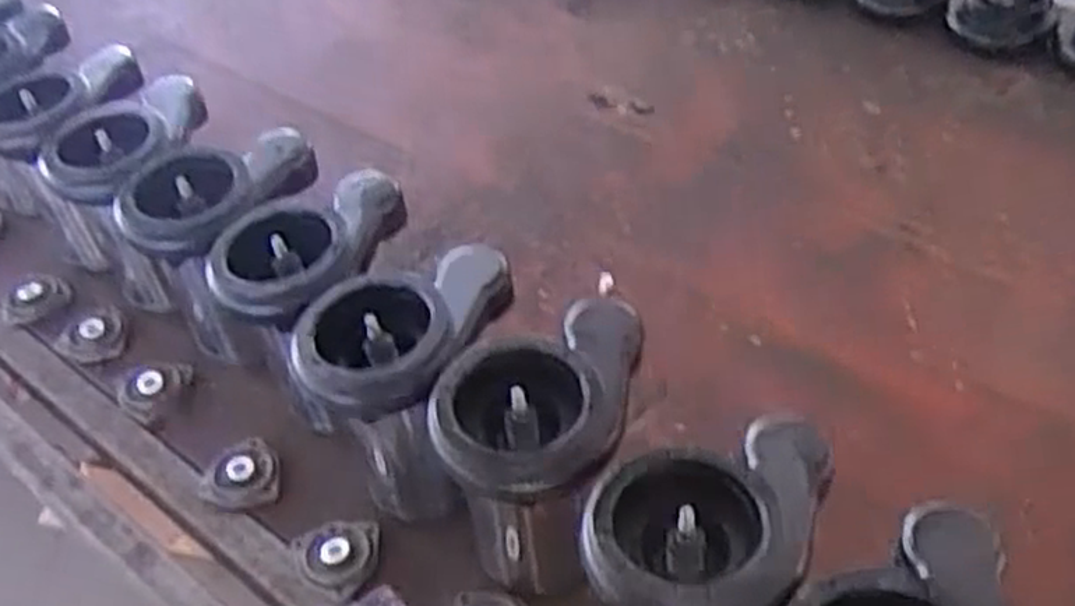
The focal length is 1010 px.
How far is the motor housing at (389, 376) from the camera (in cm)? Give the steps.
Endpoints: (449, 250), (447, 513)
True span ≈ 20.6 cm
Span in the image = √((449 − 447)² + (513 − 250)²) = 263 px
Depth = focal length × true span ÷ span in the image = 1010 × 20.6 ÷ 263 = 79.1 cm
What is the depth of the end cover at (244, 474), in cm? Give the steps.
Endpoints: (200, 482), (280, 482)
True span ≈ 6.8 cm
Span in the image = 280 − 200 = 80 px
Depth = focal length × true span ÷ span in the image = 1010 × 6.8 ÷ 80 = 85.8 cm
